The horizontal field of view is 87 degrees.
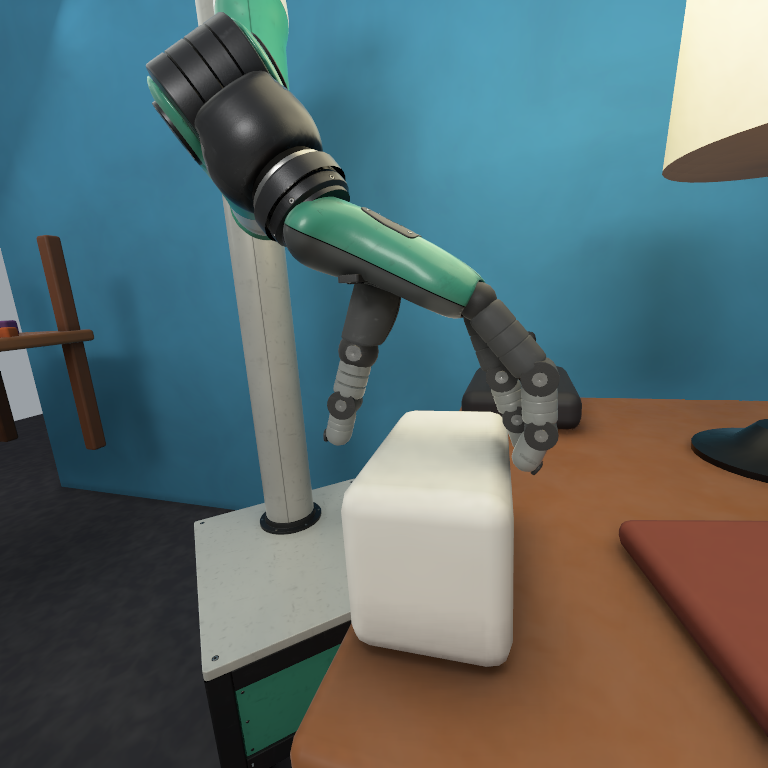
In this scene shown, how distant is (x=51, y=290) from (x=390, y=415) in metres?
1.202

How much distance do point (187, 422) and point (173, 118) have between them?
162.6 centimetres

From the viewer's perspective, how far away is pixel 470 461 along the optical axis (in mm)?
258

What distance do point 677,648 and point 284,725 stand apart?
2.380 ft

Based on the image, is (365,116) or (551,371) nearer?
(551,371)

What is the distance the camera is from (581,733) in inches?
7.81

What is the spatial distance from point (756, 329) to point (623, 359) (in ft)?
0.973

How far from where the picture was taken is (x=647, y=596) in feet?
0.923

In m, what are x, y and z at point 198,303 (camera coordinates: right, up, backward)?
(-0.706, 0.306, -1.522)

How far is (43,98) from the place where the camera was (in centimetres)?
153.8

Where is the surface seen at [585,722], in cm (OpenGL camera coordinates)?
(10.2, -17.2, -20.3)

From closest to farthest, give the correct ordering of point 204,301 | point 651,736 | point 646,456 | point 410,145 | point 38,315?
point 651,736 → point 646,456 → point 410,145 → point 204,301 → point 38,315

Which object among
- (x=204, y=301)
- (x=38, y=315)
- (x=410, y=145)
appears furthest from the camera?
(x=38, y=315)

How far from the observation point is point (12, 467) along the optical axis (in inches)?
92.96

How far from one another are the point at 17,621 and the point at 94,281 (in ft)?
4.044

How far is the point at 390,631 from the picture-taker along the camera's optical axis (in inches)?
9.39

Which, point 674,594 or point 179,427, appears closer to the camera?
point 674,594

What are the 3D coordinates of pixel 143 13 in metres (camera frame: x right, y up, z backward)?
(-0.800, 1.233, -1.331)

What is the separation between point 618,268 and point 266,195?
3.594ft

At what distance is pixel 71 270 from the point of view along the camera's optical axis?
169.2cm

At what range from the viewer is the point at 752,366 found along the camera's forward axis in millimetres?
1019

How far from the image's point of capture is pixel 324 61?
46.58 inches

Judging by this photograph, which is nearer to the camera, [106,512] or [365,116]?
[365,116]
